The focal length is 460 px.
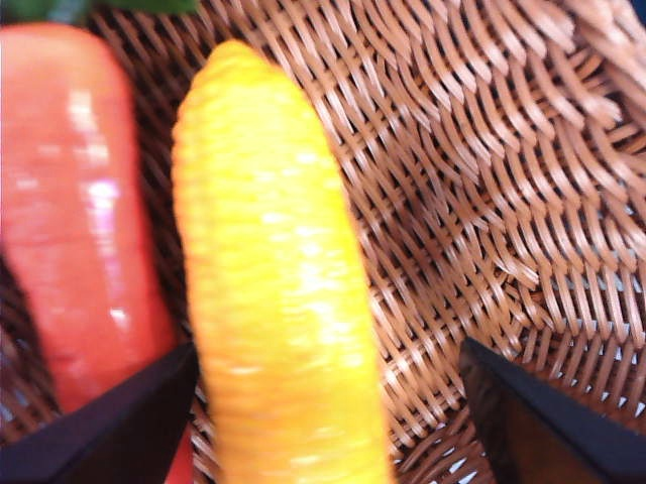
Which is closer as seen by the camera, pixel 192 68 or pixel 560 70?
pixel 560 70

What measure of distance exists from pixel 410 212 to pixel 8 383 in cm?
14.3

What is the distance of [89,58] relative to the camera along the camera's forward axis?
10.3 centimetres

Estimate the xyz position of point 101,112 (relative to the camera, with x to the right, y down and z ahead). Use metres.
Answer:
(-0.053, -0.030, 0.106)

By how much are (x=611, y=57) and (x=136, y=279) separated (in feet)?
0.41

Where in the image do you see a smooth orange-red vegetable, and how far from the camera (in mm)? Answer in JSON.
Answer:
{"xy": [71, 212], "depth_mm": 106}

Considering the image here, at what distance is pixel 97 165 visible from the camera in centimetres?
10.7

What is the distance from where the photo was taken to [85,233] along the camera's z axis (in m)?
0.11

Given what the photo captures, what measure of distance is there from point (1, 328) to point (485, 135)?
0.536ft

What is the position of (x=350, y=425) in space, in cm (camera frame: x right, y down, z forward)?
(0.5, 4.3, 10.8)

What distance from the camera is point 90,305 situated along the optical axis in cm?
11.0

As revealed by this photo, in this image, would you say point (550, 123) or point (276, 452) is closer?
point (276, 452)

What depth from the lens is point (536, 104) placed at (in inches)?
4.88

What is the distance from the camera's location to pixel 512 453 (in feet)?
0.31

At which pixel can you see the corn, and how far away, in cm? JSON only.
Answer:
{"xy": [278, 292], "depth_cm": 10.2}

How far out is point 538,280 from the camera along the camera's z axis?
155 millimetres

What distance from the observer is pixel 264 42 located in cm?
14.7

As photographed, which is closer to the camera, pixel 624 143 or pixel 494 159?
pixel 624 143
